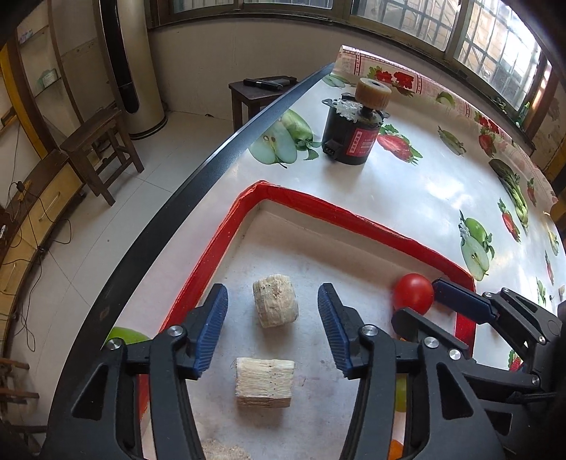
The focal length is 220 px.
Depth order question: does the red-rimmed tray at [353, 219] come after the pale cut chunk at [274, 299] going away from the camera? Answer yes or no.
yes
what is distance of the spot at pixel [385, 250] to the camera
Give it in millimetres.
150 mm
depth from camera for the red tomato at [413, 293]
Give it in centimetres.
12.0 cm
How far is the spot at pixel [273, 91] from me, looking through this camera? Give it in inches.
34.6 in
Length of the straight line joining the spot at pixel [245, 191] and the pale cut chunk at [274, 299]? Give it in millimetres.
71 mm
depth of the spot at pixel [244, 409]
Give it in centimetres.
10.0 cm
